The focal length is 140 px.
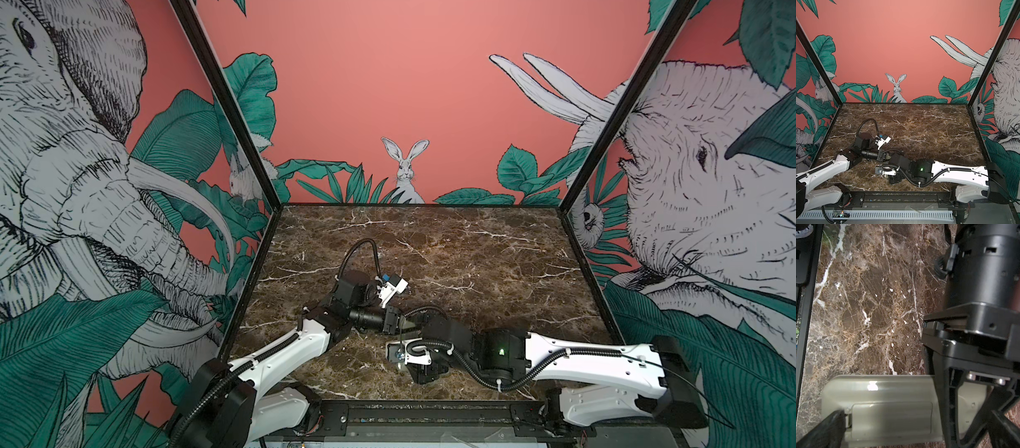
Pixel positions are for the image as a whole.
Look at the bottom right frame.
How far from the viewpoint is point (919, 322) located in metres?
0.323

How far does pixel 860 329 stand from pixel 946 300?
19.3cm

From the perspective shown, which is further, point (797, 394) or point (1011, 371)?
point (797, 394)

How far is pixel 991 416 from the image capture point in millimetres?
85

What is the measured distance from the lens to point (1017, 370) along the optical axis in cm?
8.5

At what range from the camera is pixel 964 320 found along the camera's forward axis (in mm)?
73

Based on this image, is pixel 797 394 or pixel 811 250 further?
pixel 811 250

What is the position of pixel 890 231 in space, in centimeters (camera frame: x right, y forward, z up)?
(-3.8, 33.4, 22.5)

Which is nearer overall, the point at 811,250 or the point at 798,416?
the point at 798,416

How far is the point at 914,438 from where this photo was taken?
10.6 cm

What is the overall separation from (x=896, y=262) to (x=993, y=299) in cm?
28.4

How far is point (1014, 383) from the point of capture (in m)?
0.091

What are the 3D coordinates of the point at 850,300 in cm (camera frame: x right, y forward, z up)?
(-10.3, 26.5, 5.9)

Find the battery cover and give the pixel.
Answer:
(891, 421)

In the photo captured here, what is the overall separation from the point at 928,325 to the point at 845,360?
17.5cm

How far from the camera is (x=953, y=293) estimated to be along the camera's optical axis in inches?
3.99

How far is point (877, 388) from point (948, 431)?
0.057m

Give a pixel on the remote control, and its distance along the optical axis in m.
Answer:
[885,392], 0.100 m

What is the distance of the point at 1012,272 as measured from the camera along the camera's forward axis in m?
0.085
